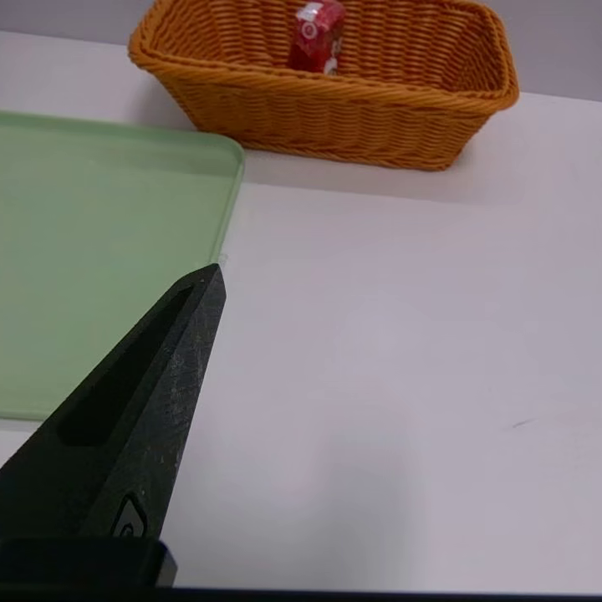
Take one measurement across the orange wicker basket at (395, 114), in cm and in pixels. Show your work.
Actual span ≈ 26.5 cm
Edge pixels: (164, 85), (517, 85)
Apparent span = 517 - 164 = 353 px
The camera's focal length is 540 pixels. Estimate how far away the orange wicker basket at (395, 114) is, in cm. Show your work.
Distance from the camera = focal length * actual span / apparent span = 540 * 26.5 / 353 = 40.5 cm
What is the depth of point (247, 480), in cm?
28.0
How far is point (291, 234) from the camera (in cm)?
39.9
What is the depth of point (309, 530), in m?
0.267
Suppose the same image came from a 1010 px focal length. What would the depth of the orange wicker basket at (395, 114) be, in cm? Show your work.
Distance from the camera = focal length * actual span / apparent span = 1010 * 26.5 / 353 = 75.8 cm
